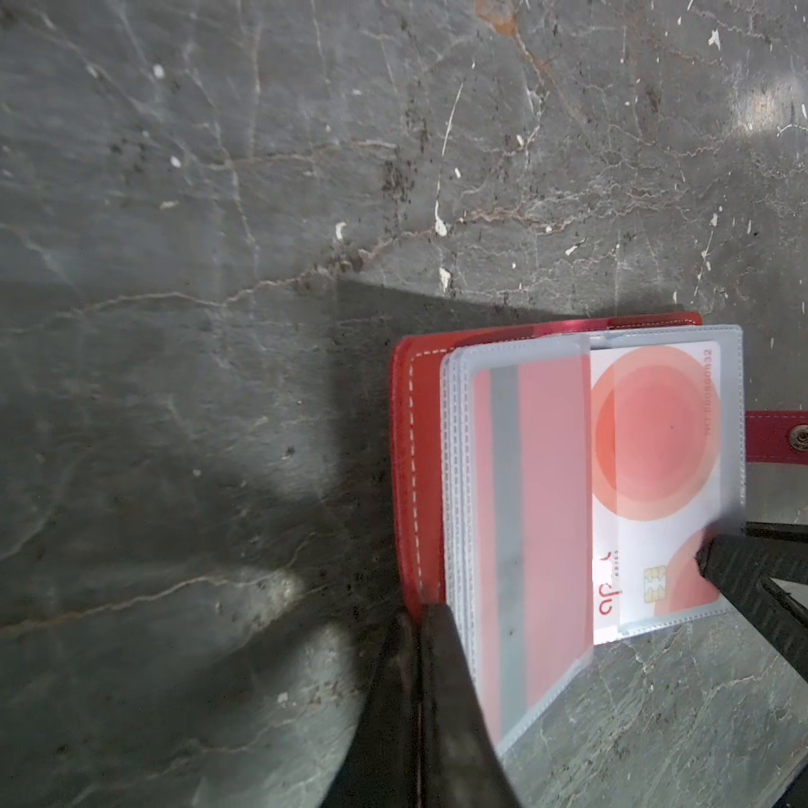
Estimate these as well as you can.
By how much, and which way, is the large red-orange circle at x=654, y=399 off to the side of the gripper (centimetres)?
right: 7.5 centimetres
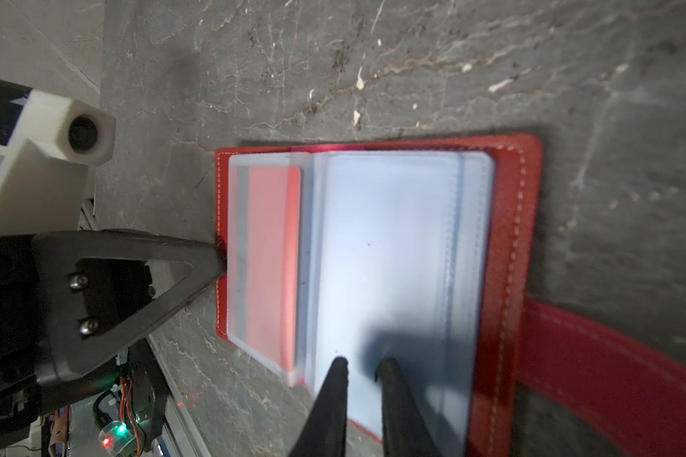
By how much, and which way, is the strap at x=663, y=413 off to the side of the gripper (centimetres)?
right: 6.5 centimetres
